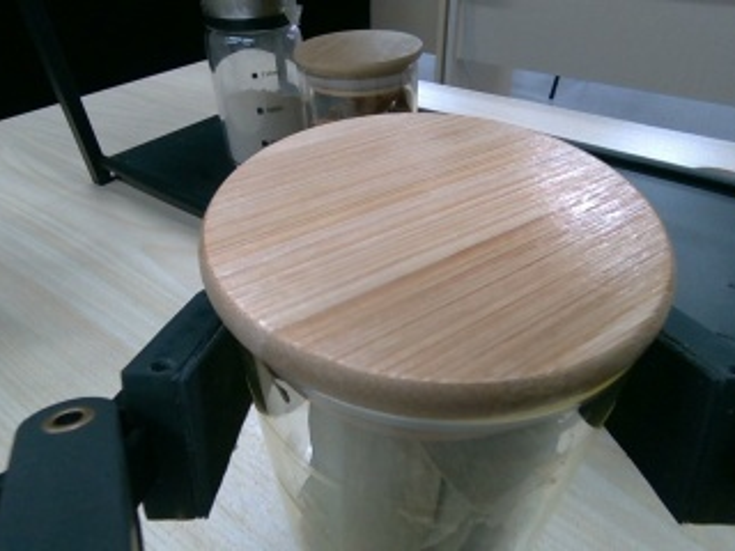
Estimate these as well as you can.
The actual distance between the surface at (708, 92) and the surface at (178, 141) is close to 1.497 meters.
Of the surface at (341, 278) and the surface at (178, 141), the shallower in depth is the surface at (341, 278).
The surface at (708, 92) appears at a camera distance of 1.340 meters.
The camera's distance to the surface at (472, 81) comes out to 1.876 meters.
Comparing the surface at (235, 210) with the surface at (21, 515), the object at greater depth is the surface at (235, 210).
